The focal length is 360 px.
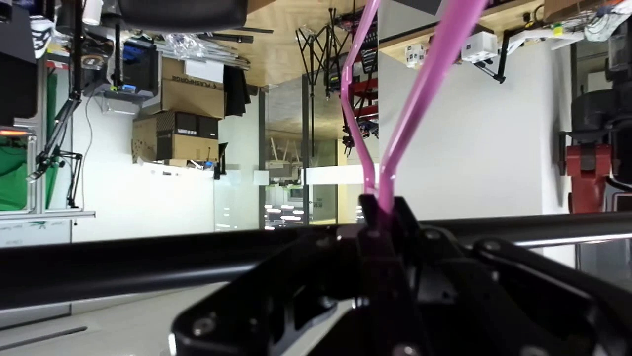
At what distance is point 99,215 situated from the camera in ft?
11.790

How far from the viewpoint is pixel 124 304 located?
3.779 meters

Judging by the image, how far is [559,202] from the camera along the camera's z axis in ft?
7.204

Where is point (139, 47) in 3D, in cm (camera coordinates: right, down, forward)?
(-165.3, -123.4, 337.1)

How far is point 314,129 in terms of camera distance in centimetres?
442.8

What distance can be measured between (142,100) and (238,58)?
1099 millimetres

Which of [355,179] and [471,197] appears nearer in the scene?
[471,197]

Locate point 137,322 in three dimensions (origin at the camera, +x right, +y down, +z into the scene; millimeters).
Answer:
(-1636, 1295, 3292)

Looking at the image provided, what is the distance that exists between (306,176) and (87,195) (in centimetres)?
232.3

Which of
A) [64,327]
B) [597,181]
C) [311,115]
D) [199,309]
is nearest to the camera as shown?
[199,309]

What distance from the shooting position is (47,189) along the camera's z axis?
2704 millimetres

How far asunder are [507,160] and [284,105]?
3225mm

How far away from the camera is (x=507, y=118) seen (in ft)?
6.727

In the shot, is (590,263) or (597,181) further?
(590,263)

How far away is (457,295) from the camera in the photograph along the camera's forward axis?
0.092 meters

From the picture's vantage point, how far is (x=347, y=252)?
4.92 inches

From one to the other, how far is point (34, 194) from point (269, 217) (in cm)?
277.7
